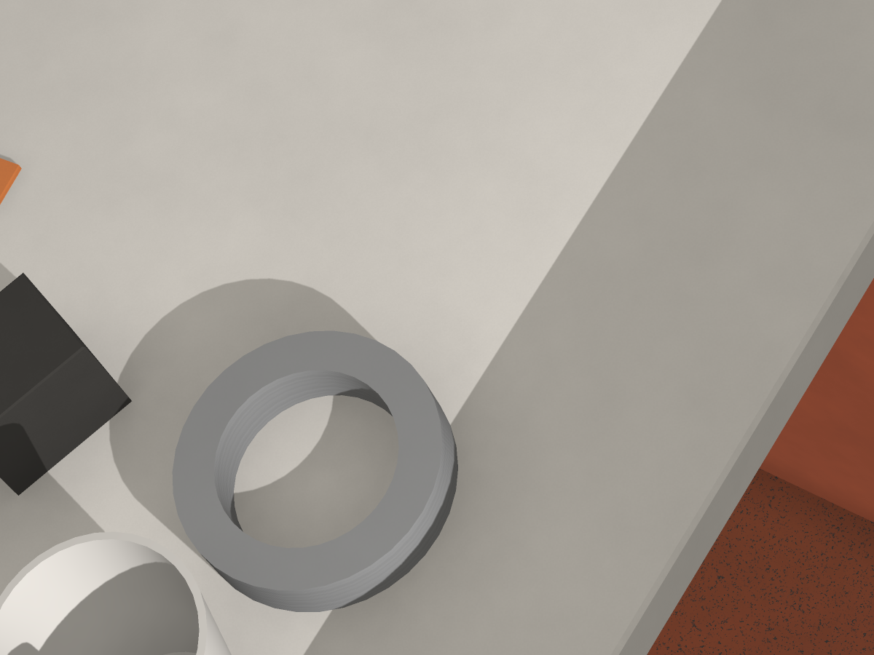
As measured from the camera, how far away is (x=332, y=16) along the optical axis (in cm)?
122.3

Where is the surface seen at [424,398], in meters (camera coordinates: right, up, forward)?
(-0.005, -0.028, 1.100)

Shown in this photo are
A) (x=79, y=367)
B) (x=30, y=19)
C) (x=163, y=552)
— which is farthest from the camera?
(x=30, y=19)

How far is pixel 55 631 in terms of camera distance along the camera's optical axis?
1062 millimetres

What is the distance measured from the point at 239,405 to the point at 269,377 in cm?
1.6

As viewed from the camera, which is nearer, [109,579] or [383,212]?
[109,579]

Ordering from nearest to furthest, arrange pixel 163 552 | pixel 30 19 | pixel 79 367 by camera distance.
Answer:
pixel 163 552
pixel 79 367
pixel 30 19

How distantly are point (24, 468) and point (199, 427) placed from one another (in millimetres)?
80

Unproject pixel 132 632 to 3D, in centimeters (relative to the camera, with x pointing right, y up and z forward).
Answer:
(-11.8, -11.8, 108.7)

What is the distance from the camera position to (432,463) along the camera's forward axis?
108.6 centimetres

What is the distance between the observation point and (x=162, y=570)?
1.04 meters

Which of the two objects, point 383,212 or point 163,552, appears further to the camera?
point 383,212

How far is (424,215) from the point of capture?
1.17 m

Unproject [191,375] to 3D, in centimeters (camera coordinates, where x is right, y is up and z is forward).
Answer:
(-10.1, -2.0, 116.2)

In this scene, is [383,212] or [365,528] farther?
[383,212]

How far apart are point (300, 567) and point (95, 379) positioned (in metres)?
0.12

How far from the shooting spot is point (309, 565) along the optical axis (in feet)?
3.55

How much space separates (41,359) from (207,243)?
0.10 meters

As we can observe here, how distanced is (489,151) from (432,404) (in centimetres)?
12.9

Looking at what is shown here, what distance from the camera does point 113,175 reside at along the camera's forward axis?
1217 millimetres

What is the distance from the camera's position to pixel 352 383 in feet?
3.68

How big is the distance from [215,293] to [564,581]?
20.6cm

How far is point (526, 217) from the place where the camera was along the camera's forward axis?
115.2 cm
